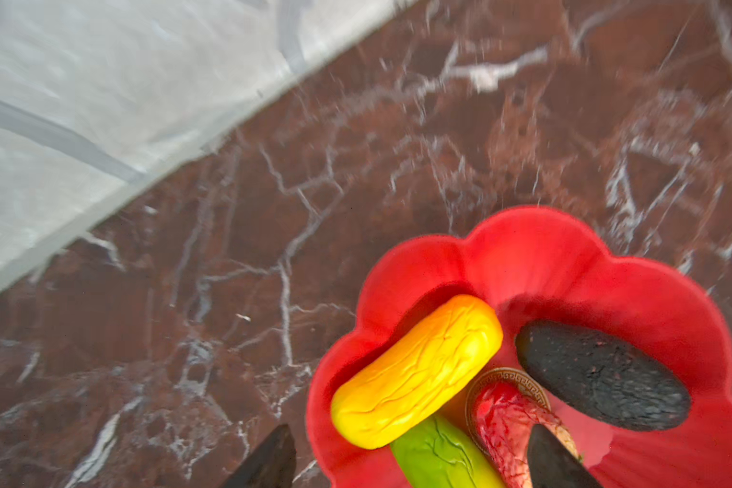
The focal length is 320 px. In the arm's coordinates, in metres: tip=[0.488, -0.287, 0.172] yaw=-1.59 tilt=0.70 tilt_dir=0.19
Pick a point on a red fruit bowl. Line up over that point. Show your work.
Red fruit bowl: at (698, 481)
Going straight down, the gripper lands at: (437, 387)
Gap right in the picture ≈ 0.148 m
Gap up in the picture ≈ -0.048 m
Picture right, in the arm's axes = (cos(yaw), sin(yaw)) = (cos(-1.59), sin(-1.59)) = (-0.019, -1.000)
Picture up, in the arm's axes = (-sin(yaw), cos(yaw)) = (1.000, -0.019)
Move = gap right * picture right + gap up * picture up = 0.148 * (-0.019, -1.000) + (-0.048) * (1.000, -0.019) = (-0.051, -0.147) m
New position = tip + move = (0.488, -0.287) + (-0.051, -0.147) = (0.437, -0.434) m
Length of the move = sqrt((-0.051)^2 + (-0.147)^2) = 0.156 m
Lined up already (within 0.02 m)? 0.156 >= 0.02, so no
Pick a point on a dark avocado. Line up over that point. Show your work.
Dark avocado: at (589, 367)
Going straight down, the gripper lands at: (437, 387)
Gap right in the picture ≈ 0.088 m
Gap up in the picture ≈ 0.012 m
Picture right, in the arm's axes = (cos(yaw), sin(yaw)) = (cos(-1.59), sin(-1.59)) = (-0.019, -1.000)
Picture up, in the arm's axes = (-sin(yaw), cos(yaw)) = (1.000, -0.019)
Move = gap right * picture right + gap up * picture up = 0.088 * (-0.019, -1.000) + 0.012 * (1.000, -0.019) = (0.010, -0.088) m
New position = tip + move = (0.488, -0.287) + (0.010, -0.088) = (0.498, -0.375) m
Length of the move = sqrt(0.010^2 + (-0.088)^2) = 0.089 m
Lined up already (within 0.02 m)? 0.089 >= 0.02, so no
